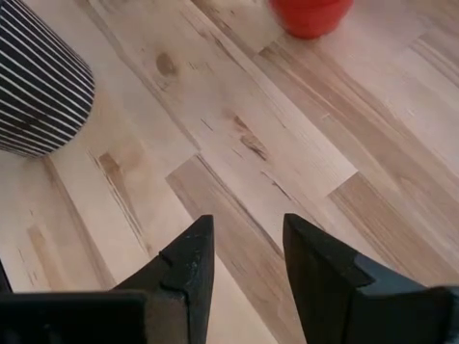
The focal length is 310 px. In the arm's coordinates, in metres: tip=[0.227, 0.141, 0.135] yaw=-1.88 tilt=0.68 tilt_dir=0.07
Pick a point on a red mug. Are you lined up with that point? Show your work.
Red mug: pixel (310, 17)
Going straight down, the gripper lands at: (288, 244)
Offset right in the picture ≈ 0.031 m
Offset up in the picture ≈ 0.183 m
Picture right, in the arm's axes = (cos(yaw), sin(yaw)) = (cos(-1.88), sin(-1.88)) = (-0.304, -0.953)
Picture up, in the arm's axes = (-sin(yaw), cos(yaw)) = (0.953, -0.304)
Move = offset right · picture right + offset up · picture up = 0.031 · (-0.304, -0.953) + 0.183 · (0.953, -0.304) = (0.165, -0.085) m
New position = tip + move = (0.227, 0.141) + (0.165, -0.085) = (0.392, 0.056) m
Length of the move = √(0.165² + (-0.085)²) = 0.186 m
Lined up (within 0.02 m)? 0.186 ≥ 0.02, so no
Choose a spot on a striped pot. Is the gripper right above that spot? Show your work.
Striped pot: pixel (15, 107)
Going straight down, the gripper lands at: (288, 244)
Offset right in the picture ≈ -0.208 m
Offset up in the picture ≈ 0.109 m
Picture right, in the arm's axes = (cos(yaw), sin(yaw)) = (cos(-1.88), sin(-1.88)) = (-0.304, -0.953)
Picture up, in the arm's axes = (-sin(yaw), cos(yaw)) = (0.953, -0.304)
Move = offset right · picture right + offset up · picture up = -0.208 · (-0.304, -0.953) + 0.109 · (0.953, -0.304) = (0.167, 0.165) m
New position = tip + move = (0.227, 0.141) + (0.167, 0.165) = (0.394, 0.306) m
Length of the move = √(0.167² + 0.165²) = 0.235 m
Lined up (within 0.02 m)? 0.235 ≥ 0.02, so no
